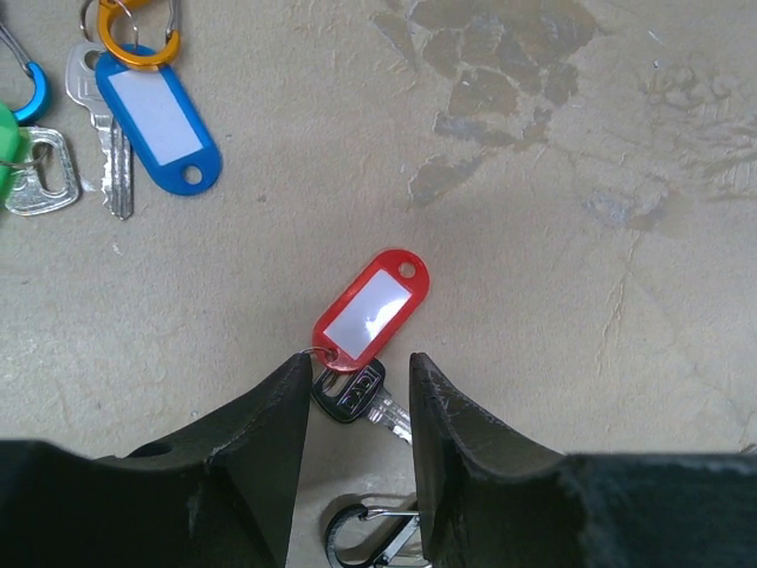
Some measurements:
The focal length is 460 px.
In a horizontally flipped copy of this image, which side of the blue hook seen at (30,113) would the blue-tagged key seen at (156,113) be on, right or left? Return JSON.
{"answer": "left"}
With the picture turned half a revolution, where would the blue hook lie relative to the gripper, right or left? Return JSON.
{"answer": "right"}
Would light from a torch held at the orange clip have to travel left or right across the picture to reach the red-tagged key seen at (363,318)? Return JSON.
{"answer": "right"}
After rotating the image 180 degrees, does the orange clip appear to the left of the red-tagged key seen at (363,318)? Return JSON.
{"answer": "no"}
